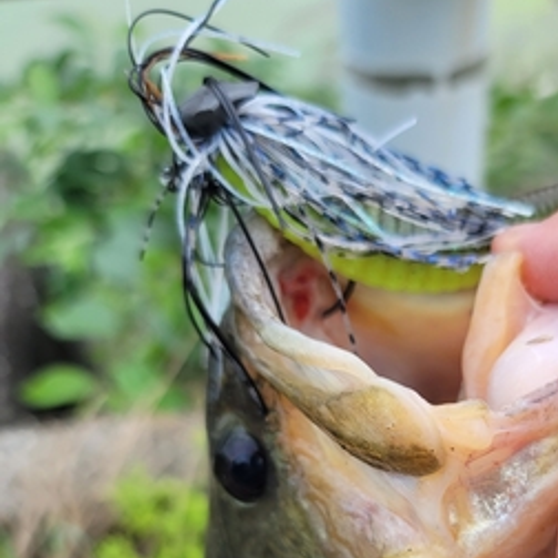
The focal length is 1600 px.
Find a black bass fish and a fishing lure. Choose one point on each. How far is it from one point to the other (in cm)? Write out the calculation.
Black bass fish: pixel (397, 492), depth ≈ 31.0 cm
Fishing lure: pixel (302, 176), depth ≈ 31.4 cm
Gap across the image ≈ 6.5 cm
Depth gap = 31.4 - 31.0 = 0.4 cm
Distance = √(gap across the image² + depth gap²) = √(6.5² + 0.4²) = 6.5 cm
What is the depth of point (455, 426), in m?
0.300
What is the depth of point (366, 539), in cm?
31.1
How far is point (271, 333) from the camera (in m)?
0.296
